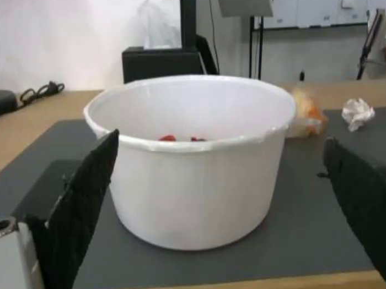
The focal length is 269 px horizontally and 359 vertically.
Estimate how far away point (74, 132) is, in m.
0.523
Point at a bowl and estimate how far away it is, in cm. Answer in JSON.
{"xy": [191, 158], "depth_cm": 21.6}
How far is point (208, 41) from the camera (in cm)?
281.3
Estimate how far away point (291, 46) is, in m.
2.948
